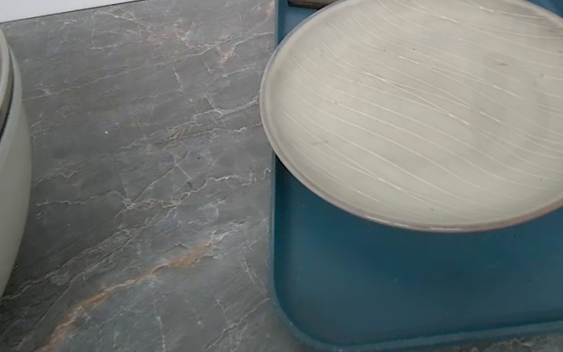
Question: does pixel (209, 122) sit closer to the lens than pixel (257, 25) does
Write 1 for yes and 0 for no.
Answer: 1

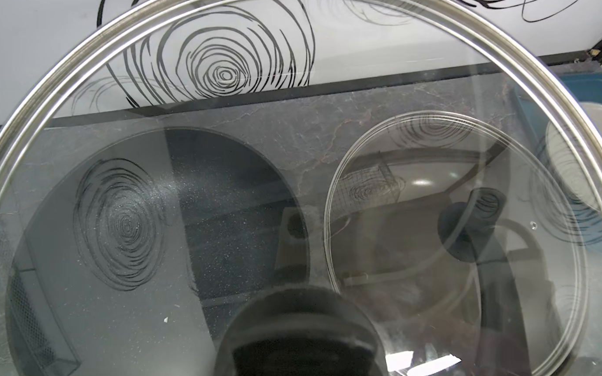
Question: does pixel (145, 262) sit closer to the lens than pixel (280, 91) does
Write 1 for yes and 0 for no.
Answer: 1

